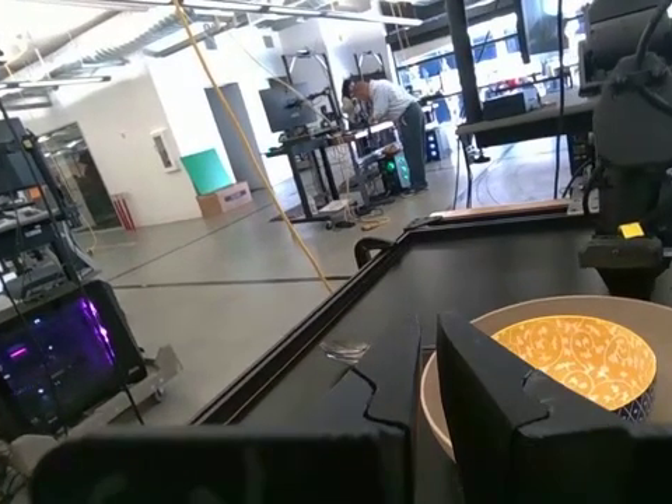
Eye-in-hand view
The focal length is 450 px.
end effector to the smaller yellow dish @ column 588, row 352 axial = 18.8 cm
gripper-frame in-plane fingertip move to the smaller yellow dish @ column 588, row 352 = 13.4 cm to the right / 12.2 cm down
